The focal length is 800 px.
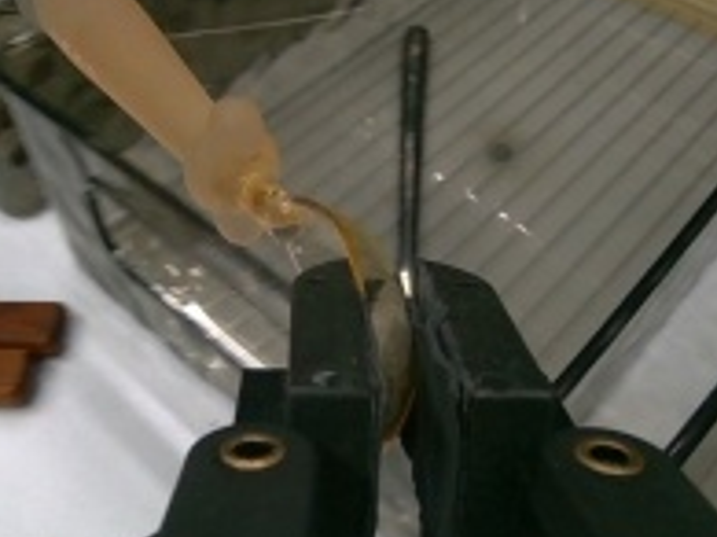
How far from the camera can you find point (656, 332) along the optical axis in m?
0.236

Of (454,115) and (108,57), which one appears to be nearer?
(108,57)

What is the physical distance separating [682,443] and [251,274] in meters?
0.078

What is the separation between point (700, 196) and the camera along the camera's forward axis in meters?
0.268

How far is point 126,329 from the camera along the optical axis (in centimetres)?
23.1

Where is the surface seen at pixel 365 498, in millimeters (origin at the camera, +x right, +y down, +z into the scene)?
(1, 21, 73)

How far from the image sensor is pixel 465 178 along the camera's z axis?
272mm

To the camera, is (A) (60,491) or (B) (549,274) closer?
(A) (60,491)

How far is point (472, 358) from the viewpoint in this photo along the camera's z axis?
78mm

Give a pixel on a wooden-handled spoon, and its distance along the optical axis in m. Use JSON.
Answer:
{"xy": [159, 82], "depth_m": 0.102}

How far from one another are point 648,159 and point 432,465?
8.86 inches

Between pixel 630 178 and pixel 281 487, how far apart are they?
235 mm

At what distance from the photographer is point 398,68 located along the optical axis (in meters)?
0.307

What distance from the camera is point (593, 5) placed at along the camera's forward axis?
0.334 m

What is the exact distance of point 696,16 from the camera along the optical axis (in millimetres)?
327

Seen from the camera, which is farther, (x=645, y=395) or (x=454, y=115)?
(x=454, y=115)

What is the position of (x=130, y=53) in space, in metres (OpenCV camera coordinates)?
(-0.031, -0.029, 0.105)

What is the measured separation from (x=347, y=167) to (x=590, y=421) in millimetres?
114
